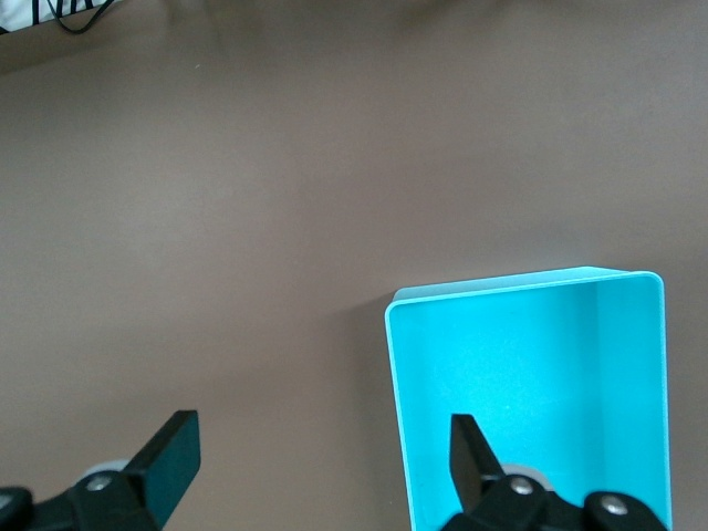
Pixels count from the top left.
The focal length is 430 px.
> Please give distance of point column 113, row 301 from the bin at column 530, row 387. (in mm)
494 mm.
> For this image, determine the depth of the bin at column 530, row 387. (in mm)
475 mm.
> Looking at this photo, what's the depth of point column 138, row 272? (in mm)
500 mm.
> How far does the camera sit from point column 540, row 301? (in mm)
464 mm.
